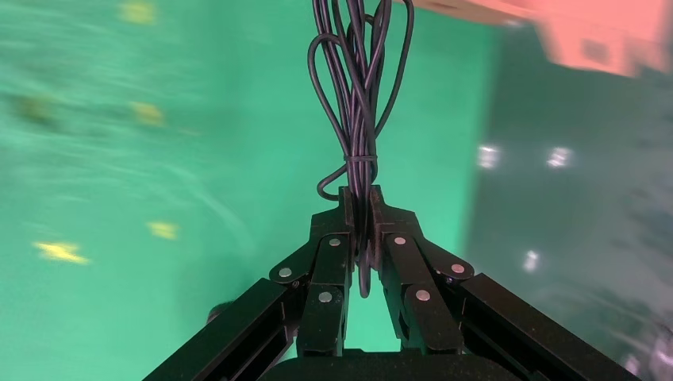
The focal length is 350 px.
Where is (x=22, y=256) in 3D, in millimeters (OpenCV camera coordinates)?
(-183, 36, 199)

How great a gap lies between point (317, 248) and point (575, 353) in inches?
2.85

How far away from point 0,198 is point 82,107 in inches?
2.56

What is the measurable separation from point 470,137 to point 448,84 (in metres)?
0.067

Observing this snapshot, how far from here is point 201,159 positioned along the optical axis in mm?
234

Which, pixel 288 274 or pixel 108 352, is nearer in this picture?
pixel 288 274

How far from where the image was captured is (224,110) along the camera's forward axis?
0.767 ft

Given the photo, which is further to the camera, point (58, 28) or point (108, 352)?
point (108, 352)

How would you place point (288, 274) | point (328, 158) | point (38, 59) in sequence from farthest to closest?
point (328, 158) → point (38, 59) → point (288, 274)

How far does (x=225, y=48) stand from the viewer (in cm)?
22.4

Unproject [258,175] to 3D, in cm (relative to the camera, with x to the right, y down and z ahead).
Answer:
(-6.0, -1.4, 25.8)

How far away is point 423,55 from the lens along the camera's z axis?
1.006 ft

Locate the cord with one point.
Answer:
(357,71)

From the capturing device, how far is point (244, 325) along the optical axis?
8.2 centimetres

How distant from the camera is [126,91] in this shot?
0.664 ft

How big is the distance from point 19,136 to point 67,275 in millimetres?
86

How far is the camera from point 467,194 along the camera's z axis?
1.276ft

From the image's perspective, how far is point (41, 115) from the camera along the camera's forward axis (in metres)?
0.186
